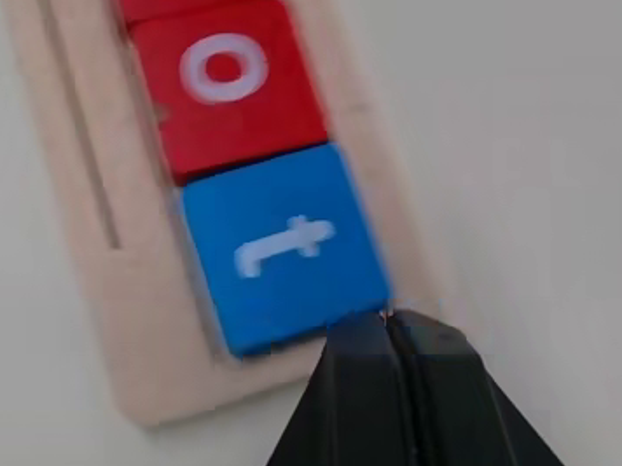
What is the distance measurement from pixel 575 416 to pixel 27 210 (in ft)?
0.366

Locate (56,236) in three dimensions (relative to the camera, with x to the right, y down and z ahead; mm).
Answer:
(-45, 1, 124)

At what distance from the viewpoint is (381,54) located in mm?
142

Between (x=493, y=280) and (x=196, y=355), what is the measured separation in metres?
0.059

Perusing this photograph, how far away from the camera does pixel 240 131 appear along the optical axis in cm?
12.7

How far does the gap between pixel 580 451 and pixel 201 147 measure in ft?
0.306

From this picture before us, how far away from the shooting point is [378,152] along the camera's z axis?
5.37 inches

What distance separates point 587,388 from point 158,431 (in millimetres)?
84

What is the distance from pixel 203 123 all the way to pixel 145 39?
0.064 feet

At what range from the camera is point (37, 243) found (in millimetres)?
124

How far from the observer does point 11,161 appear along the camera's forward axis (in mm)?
128

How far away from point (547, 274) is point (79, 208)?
91mm

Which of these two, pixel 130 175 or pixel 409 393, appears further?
pixel 130 175

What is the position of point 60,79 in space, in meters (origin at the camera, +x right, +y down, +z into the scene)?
(-0.047, -0.029, 0.130)

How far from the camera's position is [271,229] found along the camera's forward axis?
0.123 m

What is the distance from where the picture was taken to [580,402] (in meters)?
0.135

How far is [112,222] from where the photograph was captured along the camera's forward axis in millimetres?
124

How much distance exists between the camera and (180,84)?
12.8cm

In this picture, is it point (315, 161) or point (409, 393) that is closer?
point (409, 393)

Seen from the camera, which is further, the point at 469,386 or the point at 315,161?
the point at 315,161

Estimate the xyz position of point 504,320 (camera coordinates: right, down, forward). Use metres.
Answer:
(0.038, 0.017, 0.135)
